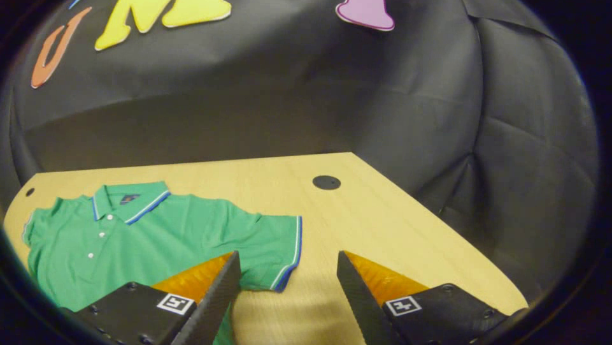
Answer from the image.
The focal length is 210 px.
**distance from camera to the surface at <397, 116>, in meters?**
0.45 m

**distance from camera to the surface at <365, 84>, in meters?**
0.40 m

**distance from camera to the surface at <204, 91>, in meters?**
0.33 m

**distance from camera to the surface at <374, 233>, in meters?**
0.27 m

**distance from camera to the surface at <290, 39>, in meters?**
0.31 m

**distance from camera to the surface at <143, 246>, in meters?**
0.18 m

